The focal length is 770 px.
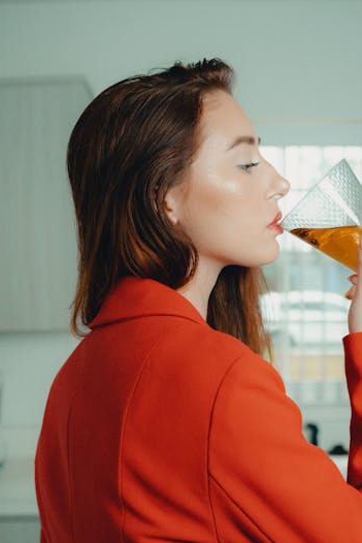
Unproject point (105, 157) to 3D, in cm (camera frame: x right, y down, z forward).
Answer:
(-8, -12, 88)

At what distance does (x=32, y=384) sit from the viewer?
2.78m

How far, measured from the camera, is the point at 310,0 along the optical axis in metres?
2.85

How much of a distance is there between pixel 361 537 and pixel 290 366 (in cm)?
221

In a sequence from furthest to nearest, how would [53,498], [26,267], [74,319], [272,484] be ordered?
[26,267]
[74,319]
[53,498]
[272,484]

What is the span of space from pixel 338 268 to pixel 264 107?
0.63 metres

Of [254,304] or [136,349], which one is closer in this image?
[136,349]

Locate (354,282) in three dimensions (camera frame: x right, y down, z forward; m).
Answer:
(0.20, 0.01, 0.89)

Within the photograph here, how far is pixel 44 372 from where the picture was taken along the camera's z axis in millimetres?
2783

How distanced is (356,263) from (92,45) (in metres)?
2.09

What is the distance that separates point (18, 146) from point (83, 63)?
515 millimetres

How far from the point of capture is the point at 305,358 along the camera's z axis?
9.39 feet

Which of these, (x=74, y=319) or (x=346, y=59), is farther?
(x=346, y=59)

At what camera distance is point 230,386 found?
695 millimetres

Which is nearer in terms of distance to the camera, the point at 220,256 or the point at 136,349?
the point at 136,349

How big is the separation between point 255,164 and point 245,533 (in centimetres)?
42

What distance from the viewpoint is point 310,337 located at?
2838 mm

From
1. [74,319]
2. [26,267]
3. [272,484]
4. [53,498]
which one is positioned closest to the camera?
[272,484]

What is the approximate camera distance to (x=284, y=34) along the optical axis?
9.34 ft

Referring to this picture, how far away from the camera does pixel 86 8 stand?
286 centimetres

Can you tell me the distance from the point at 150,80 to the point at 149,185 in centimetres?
12

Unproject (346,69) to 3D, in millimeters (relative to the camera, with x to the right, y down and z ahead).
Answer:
(581, -696, 2840)

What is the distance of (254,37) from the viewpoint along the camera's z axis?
284cm
